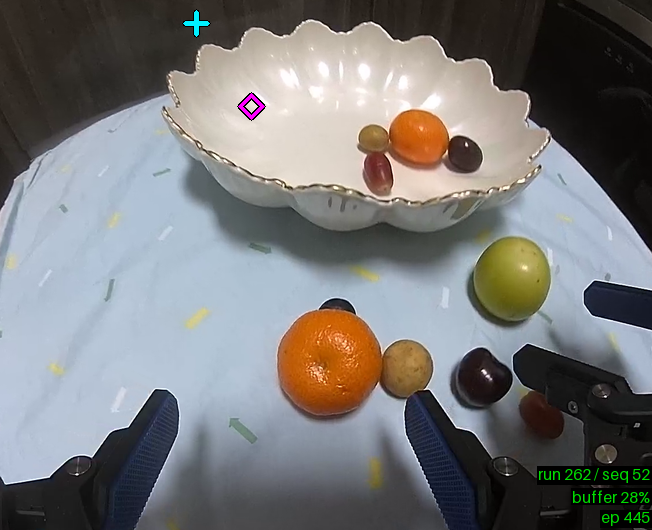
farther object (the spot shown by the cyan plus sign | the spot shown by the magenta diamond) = spot shown by the cyan plus sign
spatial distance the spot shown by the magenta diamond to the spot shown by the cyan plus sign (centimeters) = 25.0
